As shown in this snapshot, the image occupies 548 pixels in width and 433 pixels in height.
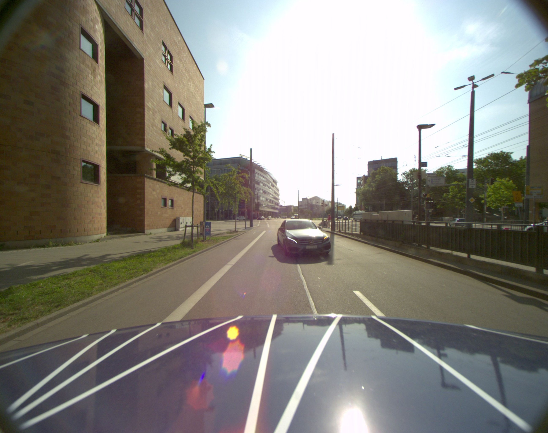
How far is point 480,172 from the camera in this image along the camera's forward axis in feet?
174

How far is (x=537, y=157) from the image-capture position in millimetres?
28825

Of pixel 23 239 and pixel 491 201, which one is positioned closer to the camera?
pixel 23 239

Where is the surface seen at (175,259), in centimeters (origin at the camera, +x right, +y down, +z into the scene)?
(-392, 159, 756)

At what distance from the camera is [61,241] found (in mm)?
8871

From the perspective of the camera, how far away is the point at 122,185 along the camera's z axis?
1420 centimetres

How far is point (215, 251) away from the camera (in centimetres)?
967

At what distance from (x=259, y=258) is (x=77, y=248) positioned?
8.77 meters

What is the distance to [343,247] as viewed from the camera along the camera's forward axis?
1002 cm

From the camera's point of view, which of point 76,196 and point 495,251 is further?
point 76,196

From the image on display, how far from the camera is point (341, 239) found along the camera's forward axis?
44.3 ft

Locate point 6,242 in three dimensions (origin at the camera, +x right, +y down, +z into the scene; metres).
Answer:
(-10.64, 0.94, 7.63)

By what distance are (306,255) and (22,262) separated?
9901mm

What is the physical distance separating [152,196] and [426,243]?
57.0 feet

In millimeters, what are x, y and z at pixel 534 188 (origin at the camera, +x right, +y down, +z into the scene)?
(35857, -4130, 26549)

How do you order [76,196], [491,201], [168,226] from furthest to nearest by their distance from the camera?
1. [491,201]
2. [168,226]
3. [76,196]

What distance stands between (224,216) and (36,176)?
70310mm

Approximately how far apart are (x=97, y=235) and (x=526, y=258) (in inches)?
646

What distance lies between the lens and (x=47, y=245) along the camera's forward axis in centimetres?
846

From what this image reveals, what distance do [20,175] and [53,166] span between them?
105 cm

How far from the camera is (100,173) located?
1086cm

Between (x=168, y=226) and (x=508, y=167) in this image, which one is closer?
(x=168, y=226)

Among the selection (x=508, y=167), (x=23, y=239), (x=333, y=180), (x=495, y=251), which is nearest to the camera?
(x=495, y=251)
